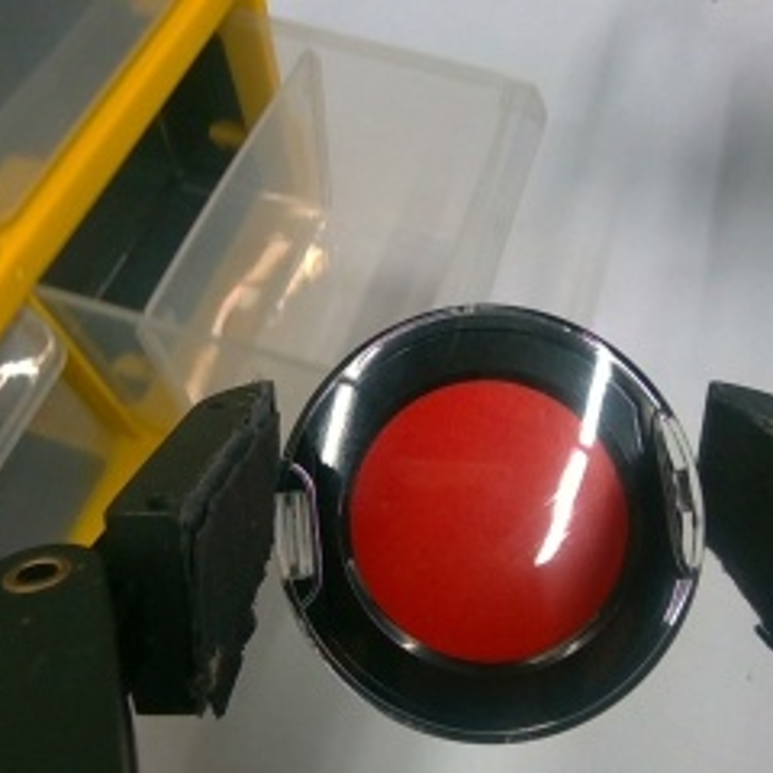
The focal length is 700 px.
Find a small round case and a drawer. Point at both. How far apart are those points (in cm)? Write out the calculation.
Small round case: pixel (487, 523), depth ≈ 8.5 cm
Drawer: pixel (391, 178), depth ≈ 26.5 cm
Difference across the image ≈ 9.8 cm
Depth difference = 26.5 - 8.5 = 18.0 cm
Distance = sqrt(difference across the image^2 + depth difference^2) = sqrt(9.8^2 + 18.0^2) = 20.5 cm
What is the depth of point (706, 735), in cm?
22.4
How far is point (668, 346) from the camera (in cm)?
29.4
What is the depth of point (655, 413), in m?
0.089
